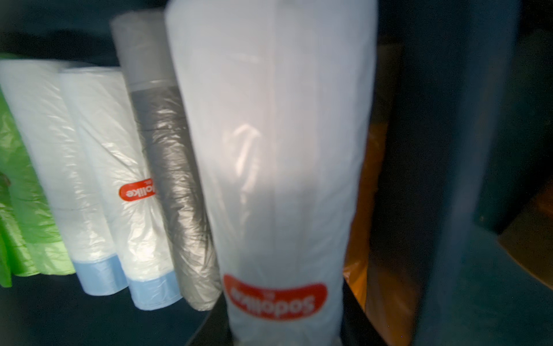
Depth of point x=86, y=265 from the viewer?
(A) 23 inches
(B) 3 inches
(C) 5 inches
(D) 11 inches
C
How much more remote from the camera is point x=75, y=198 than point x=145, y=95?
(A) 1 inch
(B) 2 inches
A
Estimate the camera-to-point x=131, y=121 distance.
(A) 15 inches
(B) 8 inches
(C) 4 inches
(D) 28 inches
C
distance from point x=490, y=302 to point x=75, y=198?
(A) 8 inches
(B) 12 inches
B
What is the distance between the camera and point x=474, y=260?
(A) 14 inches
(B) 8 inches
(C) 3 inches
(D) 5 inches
D
